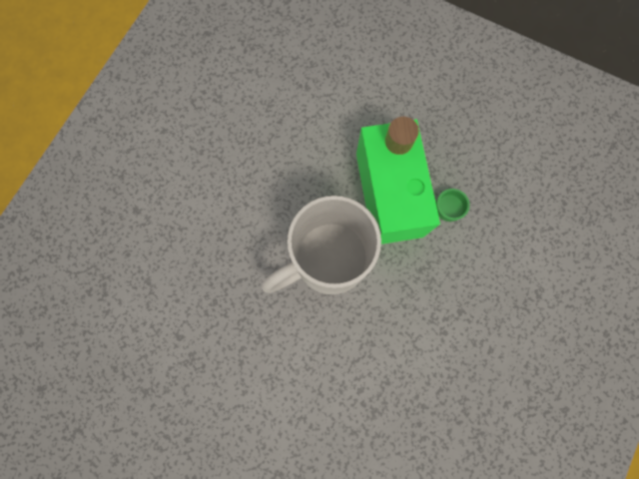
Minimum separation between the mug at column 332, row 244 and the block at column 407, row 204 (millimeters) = 8
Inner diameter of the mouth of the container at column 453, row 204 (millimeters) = 30
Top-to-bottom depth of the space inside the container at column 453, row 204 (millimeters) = 12
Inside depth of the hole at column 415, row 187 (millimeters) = 4
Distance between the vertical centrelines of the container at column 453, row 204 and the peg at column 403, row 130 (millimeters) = 81
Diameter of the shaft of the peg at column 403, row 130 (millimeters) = 28
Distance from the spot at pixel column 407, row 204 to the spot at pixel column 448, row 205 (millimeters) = 87
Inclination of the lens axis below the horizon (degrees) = 79
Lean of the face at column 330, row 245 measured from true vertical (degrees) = 90
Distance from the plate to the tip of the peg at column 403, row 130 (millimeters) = 24
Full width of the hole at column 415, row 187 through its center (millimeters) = 17
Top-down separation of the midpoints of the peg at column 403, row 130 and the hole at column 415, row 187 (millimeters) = 48
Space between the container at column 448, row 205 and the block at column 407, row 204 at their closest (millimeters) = 17
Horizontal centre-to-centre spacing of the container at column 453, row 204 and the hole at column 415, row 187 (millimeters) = 51
